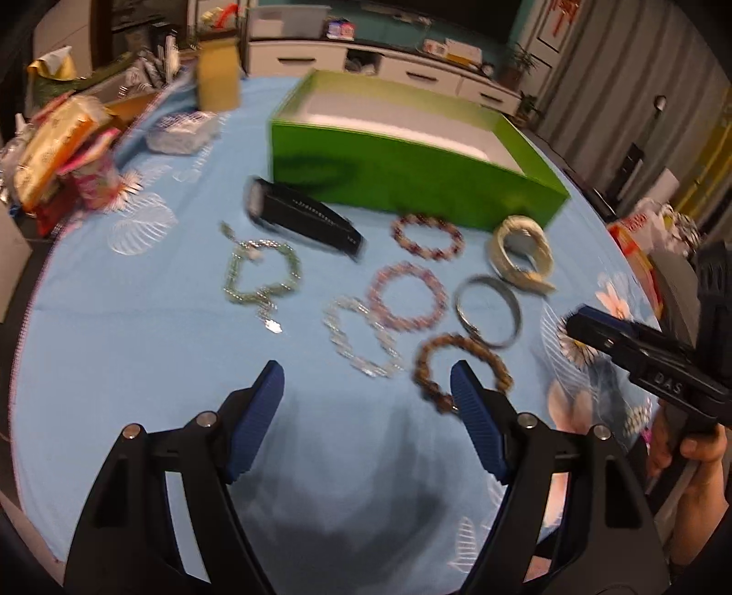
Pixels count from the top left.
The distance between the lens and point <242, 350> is 6 in.
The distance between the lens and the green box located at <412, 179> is 8 in.
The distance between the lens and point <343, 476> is 5 in.
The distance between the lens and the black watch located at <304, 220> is 8 in.
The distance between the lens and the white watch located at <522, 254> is 10 in.
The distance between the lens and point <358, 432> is 6 in.
